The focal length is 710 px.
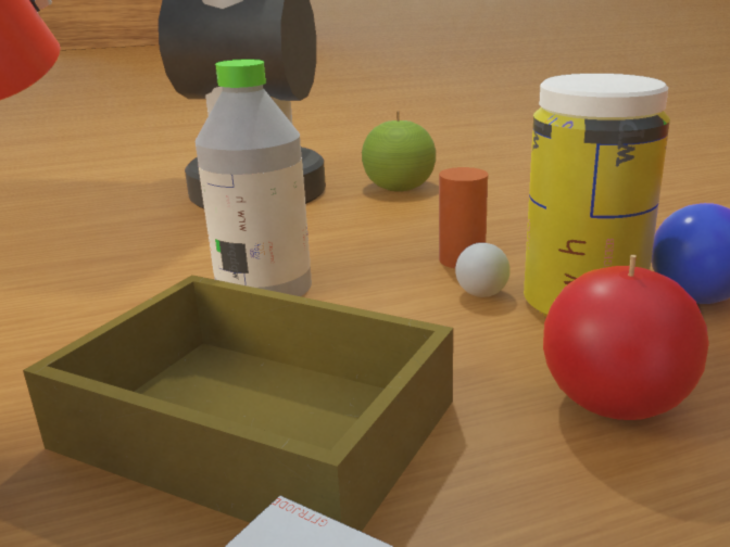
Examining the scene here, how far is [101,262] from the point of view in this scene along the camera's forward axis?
57.6 centimetres

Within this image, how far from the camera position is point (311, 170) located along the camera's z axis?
2.240 feet

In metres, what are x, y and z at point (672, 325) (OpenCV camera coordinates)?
(0.141, 0.024, 0.316)

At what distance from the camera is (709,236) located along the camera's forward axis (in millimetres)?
428

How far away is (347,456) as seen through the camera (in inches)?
10.64

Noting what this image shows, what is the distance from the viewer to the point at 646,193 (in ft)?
1.332

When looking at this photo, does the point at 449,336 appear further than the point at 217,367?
No

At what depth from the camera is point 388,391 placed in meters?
0.308

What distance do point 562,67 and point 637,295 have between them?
4.082 ft

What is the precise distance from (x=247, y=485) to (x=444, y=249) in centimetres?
28.5

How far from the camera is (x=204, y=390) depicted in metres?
0.393

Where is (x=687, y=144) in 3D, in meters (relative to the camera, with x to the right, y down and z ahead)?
(0.396, -0.158, 0.847)

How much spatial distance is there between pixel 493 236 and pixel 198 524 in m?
0.368

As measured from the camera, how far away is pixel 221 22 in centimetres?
61.7

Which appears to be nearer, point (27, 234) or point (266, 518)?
point (266, 518)

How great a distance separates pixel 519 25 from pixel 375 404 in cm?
228.3

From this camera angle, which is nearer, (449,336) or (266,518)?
(266,518)
